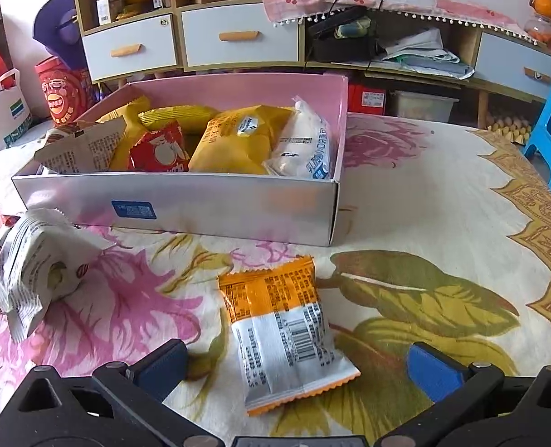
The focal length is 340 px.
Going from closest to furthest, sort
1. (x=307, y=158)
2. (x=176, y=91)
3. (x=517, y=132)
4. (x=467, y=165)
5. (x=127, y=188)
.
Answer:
(x=127, y=188) → (x=307, y=158) → (x=467, y=165) → (x=176, y=91) → (x=517, y=132)

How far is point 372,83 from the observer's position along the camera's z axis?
38.83 inches

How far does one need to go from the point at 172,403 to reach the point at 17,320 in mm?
108

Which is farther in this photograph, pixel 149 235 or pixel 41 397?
pixel 149 235

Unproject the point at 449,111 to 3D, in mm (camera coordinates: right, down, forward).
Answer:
(592, -411, 1022)

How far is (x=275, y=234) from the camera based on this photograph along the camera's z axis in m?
0.197

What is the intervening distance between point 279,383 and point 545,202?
0.884ft

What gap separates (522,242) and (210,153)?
22.3 centimetres

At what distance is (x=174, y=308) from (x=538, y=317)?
205mm

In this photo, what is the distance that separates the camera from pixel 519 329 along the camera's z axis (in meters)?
0.141

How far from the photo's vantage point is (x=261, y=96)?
0.337 meters

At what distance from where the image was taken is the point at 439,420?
0.184 ft

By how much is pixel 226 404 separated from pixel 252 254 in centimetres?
8.8

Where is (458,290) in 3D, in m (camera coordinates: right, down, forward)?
(0.102, 0.035, 0.165)

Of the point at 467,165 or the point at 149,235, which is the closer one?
the point at 149,235

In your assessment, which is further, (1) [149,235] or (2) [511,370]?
(1) [149,235]

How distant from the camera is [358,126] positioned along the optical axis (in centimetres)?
31.9

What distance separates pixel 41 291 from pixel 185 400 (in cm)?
10.1

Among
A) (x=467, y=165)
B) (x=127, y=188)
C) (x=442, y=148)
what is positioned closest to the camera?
(x=127, y=188)

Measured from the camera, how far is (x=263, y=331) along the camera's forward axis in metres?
0.142

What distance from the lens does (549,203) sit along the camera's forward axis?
0.744ft

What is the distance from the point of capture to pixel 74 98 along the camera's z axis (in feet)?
3.861

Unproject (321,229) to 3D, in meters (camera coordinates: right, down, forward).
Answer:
(0.026, 0.003, 0.188)
